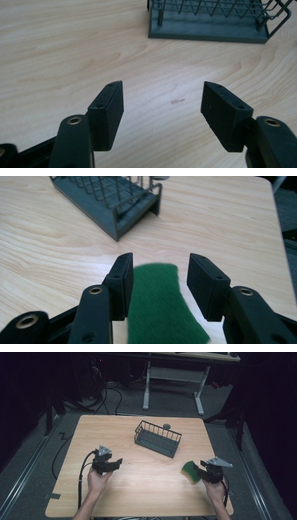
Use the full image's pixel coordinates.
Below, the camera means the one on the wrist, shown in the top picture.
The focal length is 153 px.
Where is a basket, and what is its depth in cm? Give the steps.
Pixel: (211, 31)
Endpoints: (149, 22), (285, 22)
Apparent span = 285 − 149 = 136 px
Physical span ≈ 25.2 cm
Distance from the camera = focal length × physical span ÷ apparent span = 153 × 25.2 ÷ 136 = 28.3 cm
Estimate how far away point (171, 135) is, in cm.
18.4
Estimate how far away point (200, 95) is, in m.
0.22
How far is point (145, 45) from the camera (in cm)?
26.3
